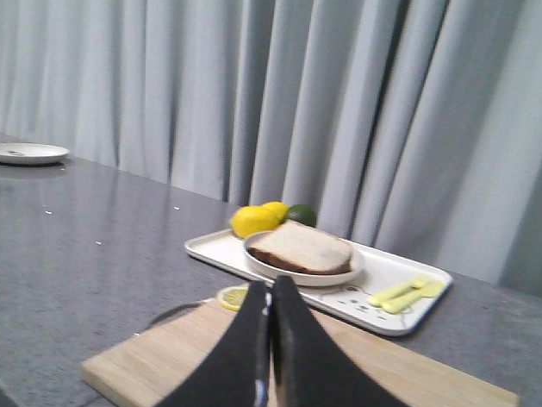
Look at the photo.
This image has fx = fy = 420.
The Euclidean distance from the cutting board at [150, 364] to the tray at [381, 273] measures 42.0 centimetres.
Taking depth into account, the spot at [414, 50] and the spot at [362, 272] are 39.0 centimetres apart.
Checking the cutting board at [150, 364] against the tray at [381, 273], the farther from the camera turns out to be the tray.
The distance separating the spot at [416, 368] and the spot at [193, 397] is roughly 41.3 centimetres.
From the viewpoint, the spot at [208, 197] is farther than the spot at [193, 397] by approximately 99.4 centimetres.
